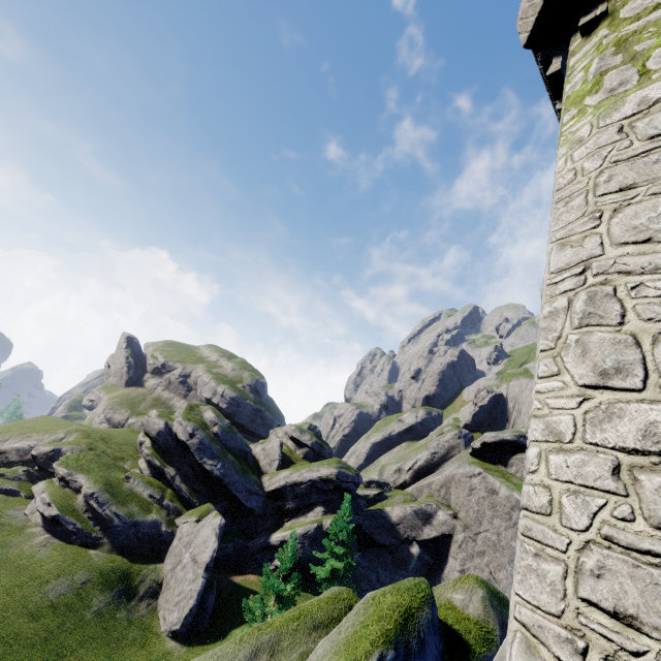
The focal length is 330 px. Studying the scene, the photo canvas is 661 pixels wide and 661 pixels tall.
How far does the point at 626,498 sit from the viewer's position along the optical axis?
2312 mm

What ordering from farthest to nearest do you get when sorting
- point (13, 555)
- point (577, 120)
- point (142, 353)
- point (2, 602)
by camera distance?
point (142, 353) → point (13, 555) → point (2, 602) → point (577, 120)

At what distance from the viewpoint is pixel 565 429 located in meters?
2.79

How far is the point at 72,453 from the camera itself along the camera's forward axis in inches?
1630

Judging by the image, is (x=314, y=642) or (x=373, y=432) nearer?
(x=314, y=642)

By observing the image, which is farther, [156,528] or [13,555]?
[156,528]

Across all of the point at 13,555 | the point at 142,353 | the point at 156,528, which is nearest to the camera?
the point at 13,555

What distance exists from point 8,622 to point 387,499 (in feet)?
125

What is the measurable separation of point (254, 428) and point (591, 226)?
6814 centimetres

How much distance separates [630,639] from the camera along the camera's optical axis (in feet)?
6.64

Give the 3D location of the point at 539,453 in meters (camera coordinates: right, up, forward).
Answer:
(1.84, -1.09, 2.91)

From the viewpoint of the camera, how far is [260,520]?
131 feet

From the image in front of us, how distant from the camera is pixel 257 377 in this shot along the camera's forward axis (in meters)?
74.0

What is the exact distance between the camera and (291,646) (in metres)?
5.48

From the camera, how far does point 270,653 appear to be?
5371mm

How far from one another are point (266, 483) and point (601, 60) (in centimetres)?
4435

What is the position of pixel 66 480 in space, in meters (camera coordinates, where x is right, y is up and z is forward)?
(-27.32, -15.56, 34.22)

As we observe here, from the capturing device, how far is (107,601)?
88.9 ft

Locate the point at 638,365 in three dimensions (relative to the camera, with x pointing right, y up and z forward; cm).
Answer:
(242, -27, 260)

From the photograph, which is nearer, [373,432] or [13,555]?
[13,555]

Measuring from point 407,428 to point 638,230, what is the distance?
77433 millimetres

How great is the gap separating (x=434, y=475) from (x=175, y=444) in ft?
118

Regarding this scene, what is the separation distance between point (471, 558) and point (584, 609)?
145 feet
